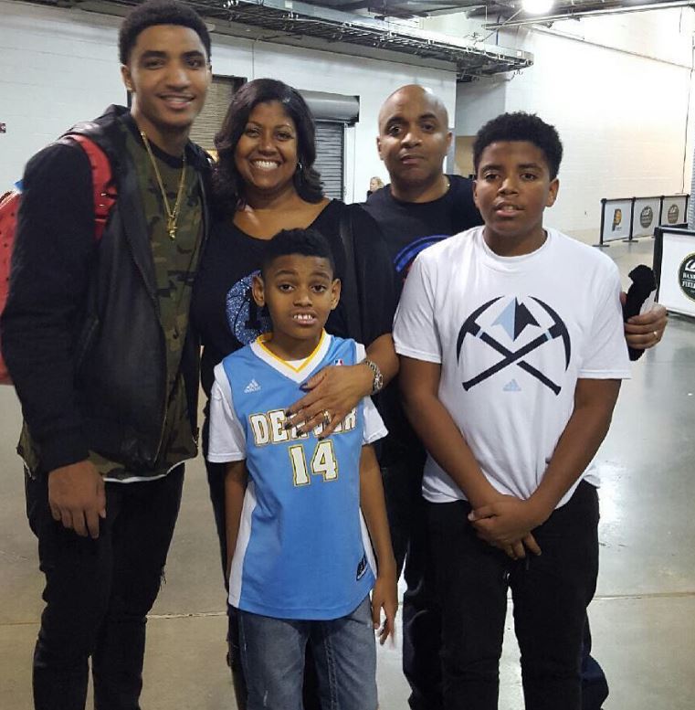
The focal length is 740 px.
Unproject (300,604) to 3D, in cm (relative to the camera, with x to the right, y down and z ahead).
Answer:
(-9, 49, 145)

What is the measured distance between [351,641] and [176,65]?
1.25 m

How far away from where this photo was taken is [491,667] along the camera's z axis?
5.24 feet

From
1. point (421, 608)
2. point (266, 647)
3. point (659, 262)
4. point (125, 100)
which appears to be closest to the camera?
point (266, 647)

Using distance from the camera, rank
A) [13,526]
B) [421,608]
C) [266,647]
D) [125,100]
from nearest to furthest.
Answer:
1. [266,647]
2. [421,608]
3. [13,526]
4. [125,100]

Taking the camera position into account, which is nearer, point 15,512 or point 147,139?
point 147,139

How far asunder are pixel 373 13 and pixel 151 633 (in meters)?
11.0

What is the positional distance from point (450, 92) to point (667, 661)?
13.9 m

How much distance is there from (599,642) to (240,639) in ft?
4.91

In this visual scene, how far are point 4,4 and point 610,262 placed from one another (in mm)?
8659

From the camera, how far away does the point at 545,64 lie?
15758 mm

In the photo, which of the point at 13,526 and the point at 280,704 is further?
the point at 13,526

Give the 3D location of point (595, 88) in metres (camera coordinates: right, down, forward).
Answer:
(5.73, -6.15, 17.02)

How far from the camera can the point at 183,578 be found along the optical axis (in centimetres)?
293

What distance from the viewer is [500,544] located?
5.10 feet

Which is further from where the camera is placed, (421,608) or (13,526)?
(13,526)

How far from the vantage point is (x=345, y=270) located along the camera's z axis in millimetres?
1649

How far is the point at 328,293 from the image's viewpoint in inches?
60.2

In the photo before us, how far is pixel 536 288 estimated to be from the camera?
153cm

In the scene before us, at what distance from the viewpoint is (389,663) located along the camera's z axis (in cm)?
238

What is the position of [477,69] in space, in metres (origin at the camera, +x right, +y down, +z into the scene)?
(2.60, -5.72, 14.81)

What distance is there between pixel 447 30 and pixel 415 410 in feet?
46.0

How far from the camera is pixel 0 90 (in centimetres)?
816
